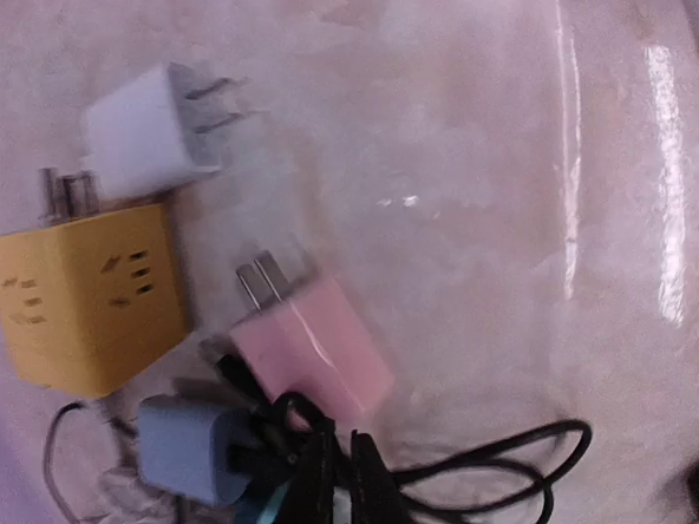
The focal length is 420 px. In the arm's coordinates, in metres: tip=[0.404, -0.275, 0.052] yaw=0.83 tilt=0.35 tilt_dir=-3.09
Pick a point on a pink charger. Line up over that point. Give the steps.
Pink charger: pixel (306, 344)
Spot straight below the gripper: (374, 357)
Gap right in the picture: about -0.020 m
Gap up in the picture: about 0.010 m
Picture right, in the arm's axes = (cos(yaw), sin(yaw)) = (cos(0.83), sin(0.83)) = (0.675, 0.738)
Picture up, in the arm's axes = (-sin(yaw), cos(yaw)) = (-0.738, 0.675)
Move = gap right * picture right + gap up * picture up = -0.020 * (0.675, 0.738) + 0.010 * (-0.738, 0.675) = (-0.021, -0.008) m
Target = tip + move = (0.404, -0.275) + (-0.021, -0.008) = (0.383, -0.283) m
Distance to move = sqrt((-0.021)^2 + (-0.008)^2) = 0.022 m
Lined up before moving (within 0.02 m)? 0.022 >= 0.02, so no
